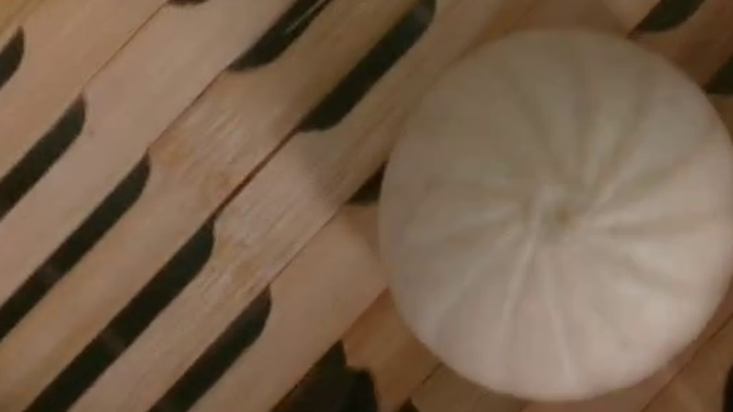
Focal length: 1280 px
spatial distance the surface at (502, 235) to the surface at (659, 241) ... 2 cm
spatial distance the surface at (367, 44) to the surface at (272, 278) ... 4 cm
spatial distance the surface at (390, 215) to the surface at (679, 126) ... 4 cm
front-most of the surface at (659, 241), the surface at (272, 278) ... the surface at (659, 241)
